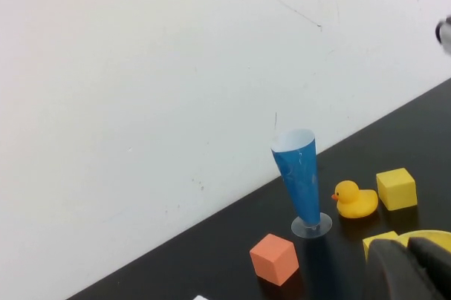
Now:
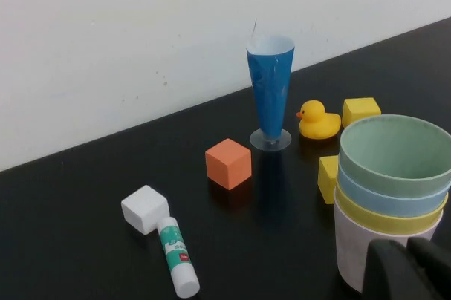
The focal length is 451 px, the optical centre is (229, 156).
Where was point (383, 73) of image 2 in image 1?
[410, 138]
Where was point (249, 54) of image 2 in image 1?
[274, 152]
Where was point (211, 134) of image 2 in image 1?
[253, 229]
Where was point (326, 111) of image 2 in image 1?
[360, 188]
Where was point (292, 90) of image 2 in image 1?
[324, 170]
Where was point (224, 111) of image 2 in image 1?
[261, 203]
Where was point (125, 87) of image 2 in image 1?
[166, 199]
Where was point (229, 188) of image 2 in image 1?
[280, 284]
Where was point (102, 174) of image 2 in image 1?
[156, 288]
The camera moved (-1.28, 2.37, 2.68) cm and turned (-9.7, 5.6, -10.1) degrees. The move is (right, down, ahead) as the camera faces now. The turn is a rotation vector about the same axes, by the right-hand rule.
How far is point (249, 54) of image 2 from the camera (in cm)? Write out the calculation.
In image 1: (274, 152)
Lens distortion: small
Corrected for the turn = (274, 152) rotated by (9.7, -5.6, 10.1) degrees = (237, 80)
Shift in y = 80 - 54 = 26 px
Pixels from centre = 80 - 156 = -76 px
Depth = (focal length × move down - pixels from centre × move ahead) / shift = (451 × 2.37 - (-76) × 2.68) / 26 = (1068.87 - (-203.68)) / 26 = 1272.55 / 26 = 48.9 cm
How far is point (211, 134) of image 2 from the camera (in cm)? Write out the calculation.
In image 1: (253, 229)
Lens distortion: small
Corrected for the turn = (253, 229) rotated by (9.7, -5.6, 10.1) degrees = (203, 152)
Shift in y = 152 - 134 = 18 px
Pixels from centre = 152 - 156 = -4 px
Depth = (focal length × move down - pixels from centre × move ahead) / shift = (451 × 2.37 - (-4) × 2.68) / 18 = (1068.87 - (-10.72)) / 18 = 1079.59 / 18 = 60.0 cm
